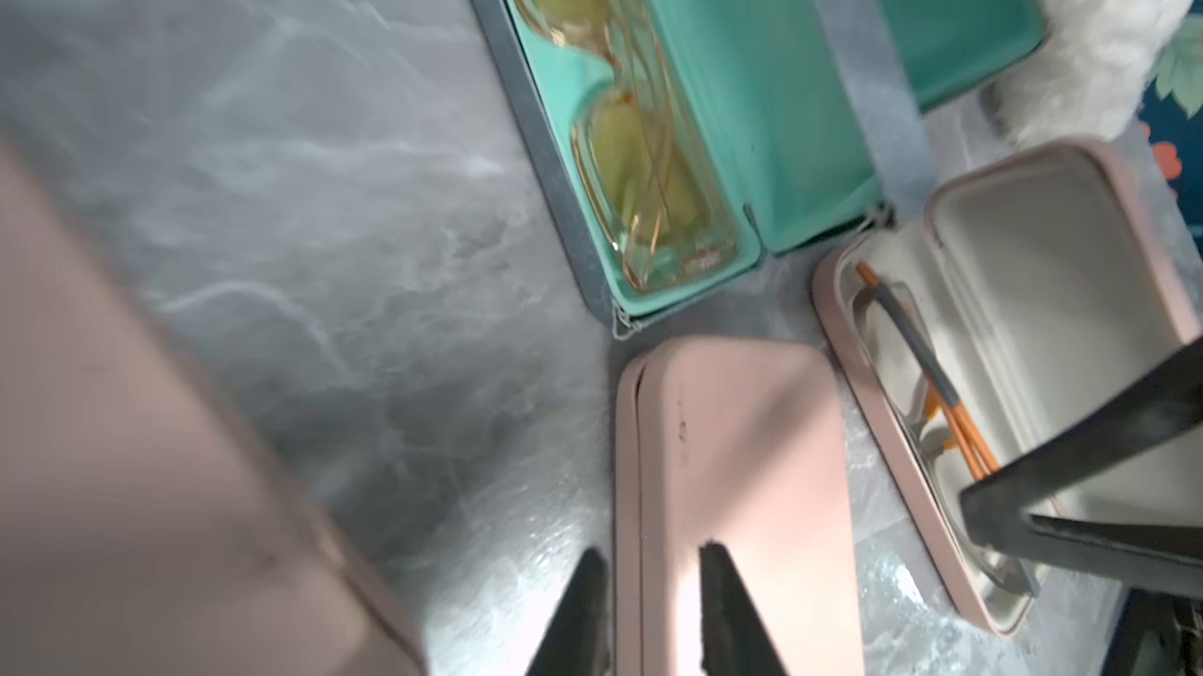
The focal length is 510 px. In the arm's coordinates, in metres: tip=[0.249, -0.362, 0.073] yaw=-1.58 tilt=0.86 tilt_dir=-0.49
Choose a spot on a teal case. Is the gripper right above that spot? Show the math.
Teal case: at (706, 61)
Spot straight below the gripper: (573, 518)
Gap right in the picture ≈ 0.029 m
Gap up in the picture ≈ 0.131 m
Picture right, in the arm's axes = (cos(yaw), sin(yaw)) = (cos(-1.58), sin(-1.58)) = (-0.009, -1.000)
Picture up, in the arm's axes = (-sin(yaw), cos(yaw)) = (1.000, -0.009)
Move = gap right × picture right + gap up × picture up = 0.029 × (-0.009, -1.000) + 0.131 × (1.000, -0.009) = (0.131, -0.030) m
Target = tip + move = (0.249, -0.362) + (0.131, -0.030) = (0.380, -0.392) m
Length of the move = √(0.131² + (-0.030)²) = 0.134 m
Lined up (within 0.02 m)? 0.134 ≥ 0.02, so no
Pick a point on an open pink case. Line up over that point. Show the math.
Open pink case: at (1061, 312)
Spot straight below the gripper: (573, 518)
Gap right in the picture ≈ 0.182 m
Gap up in the picture ≈ 0.063 m
Picture right, in the arm's axes = (cos(yaw), sin(yaw)) = (cos(-1.58), sin(-1.58)) = (-0.009, -1.000)
Picture up, in the arm's axes = (-sin(yaw), cos(yaw)) = (1.000, -0.009)
Move = gap right × picture right + gap up × picture up = 0.182 × (-0.009, -1.000) + 0.063 × (1.000, -0.009) = (0.061, -0.183) m
Target = tip + move = (0.249, -0.362) + (0.061, -0.183) = (0.310, -0.545) m
Length of the move = √(0.061² + (-0.183)²) = 0.193 m
Lined up to begin with (within 0.02 m)? 0.193 ≥ 0.02, so no
